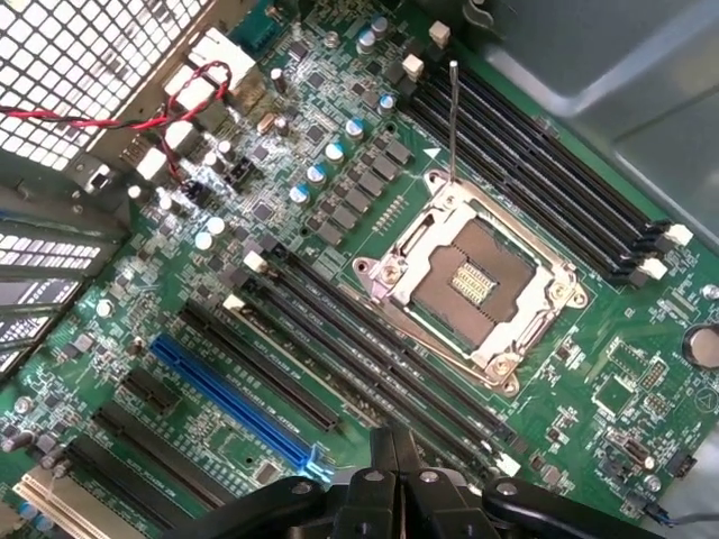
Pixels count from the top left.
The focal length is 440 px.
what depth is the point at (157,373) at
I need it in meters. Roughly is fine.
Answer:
0.21 m
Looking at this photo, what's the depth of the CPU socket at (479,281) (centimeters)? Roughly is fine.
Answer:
22 cm
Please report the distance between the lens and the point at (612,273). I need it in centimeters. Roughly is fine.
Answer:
21 cm
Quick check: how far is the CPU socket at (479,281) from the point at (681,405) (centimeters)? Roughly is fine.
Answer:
12 cm
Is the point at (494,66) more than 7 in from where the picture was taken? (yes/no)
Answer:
yes
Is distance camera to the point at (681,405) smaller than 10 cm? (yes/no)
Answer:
no
